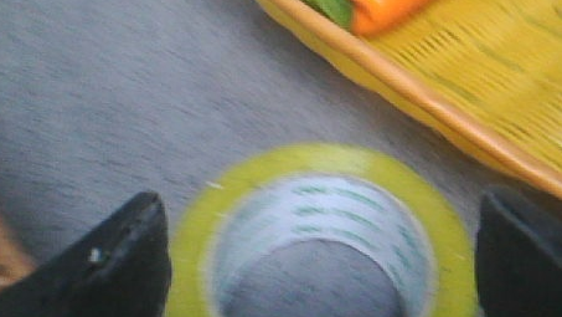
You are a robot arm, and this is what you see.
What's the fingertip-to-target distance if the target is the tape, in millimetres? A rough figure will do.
The gap is 135 millimetres.
